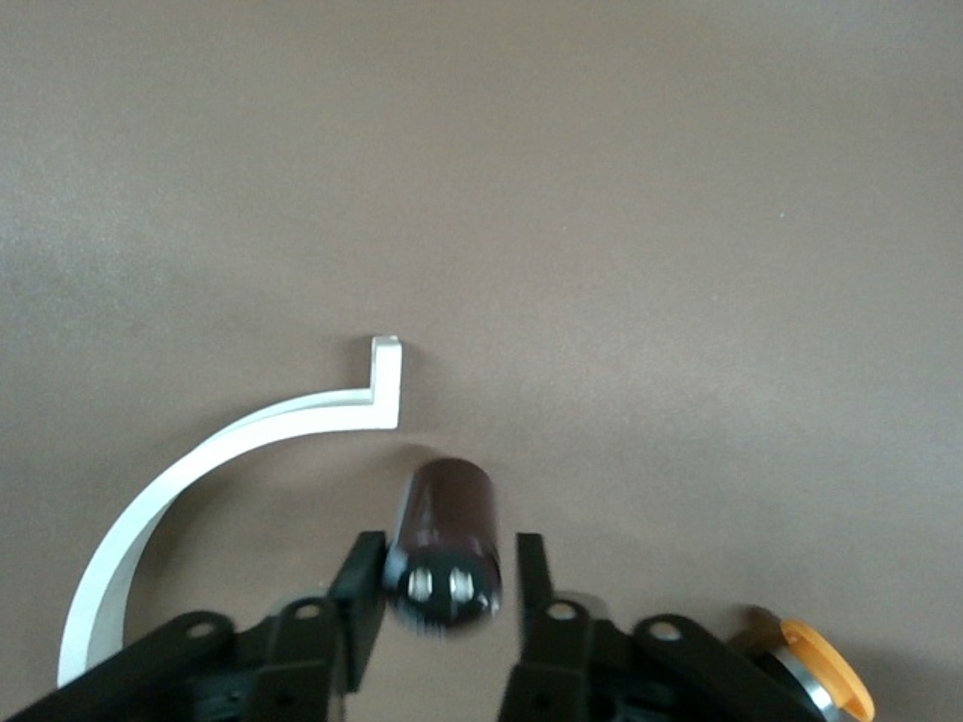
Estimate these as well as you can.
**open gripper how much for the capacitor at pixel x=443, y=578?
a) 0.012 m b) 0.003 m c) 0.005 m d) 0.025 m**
d

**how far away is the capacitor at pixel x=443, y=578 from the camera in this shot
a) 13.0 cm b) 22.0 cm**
a

